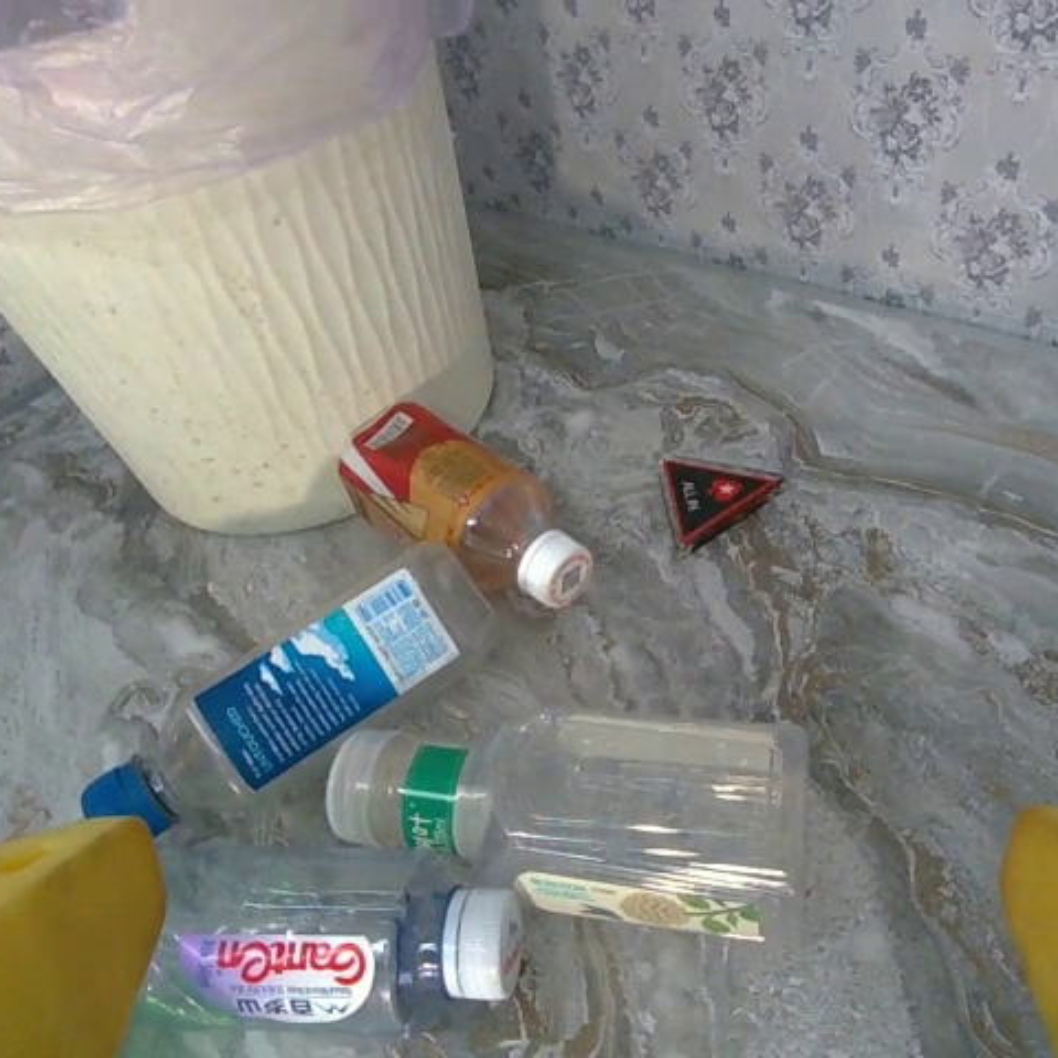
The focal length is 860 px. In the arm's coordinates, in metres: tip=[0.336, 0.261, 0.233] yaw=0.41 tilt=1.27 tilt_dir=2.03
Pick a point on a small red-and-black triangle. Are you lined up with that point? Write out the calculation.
Small red-and-black triangle: pixel (710, 497)
Spot straight below the gripper: below the image
Offset right in the image ≈ 0.037 m
Offset up in the image ≈ 0.274 m
Image right, in the arm's axes = (cos(yaw), sin(yaw)) = (cos(0.41), sin(0.41)) = (0.917, 0.399)
Image up, in the arm's axes = (-sin(yaw), cos(yaw)) = (-0.399, 0.917)
Move = offset right · image right + offset up · image up = 0.037 · (0.917, 0.399) + 0.274 · (-0.399, 0.917) = (-0.075, 0.266) m
Target = tip + move = (0.336, 0.261) + (-0.075, 0.266) = (0.261, 0.527) m
Length of the move = √((-0.075)² + 0.266²) = 0.276 m
Lined up (within 0.02 m)? 0.276 ≥ 0.02, so no
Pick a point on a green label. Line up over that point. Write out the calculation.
Green label: pixel (430, 783)
Spot straight below the gripper: below the image
Offset right in the image ≈ -0.075 m
Offset up in the image ≈ 0.111 m
Image right, in the arm's axes = (cos(yaw), sin(yaw)) = (cos(0.41), sin(0.41)) = (0.917, 0.399)
Image up, in the arm's axes = (-sin(yaw), cos(yaw)) = (-0.399, 0.917)
Move = offset right · image right + offset up · image up = -0.075 · (0.917, 0.399) + 0.111 · (-0.399, 0.917) = (-0.113, 0.072) m
Target = tip + move = (0.336, 0.261) + (-0.113, 0.072) = (0.223, 0.333) m
Length of the move = √((-0.113)² + 0.072²) = 0.134 m
Lined up already (within 0.02 m)? 0.134 ≥ 0.02, so no
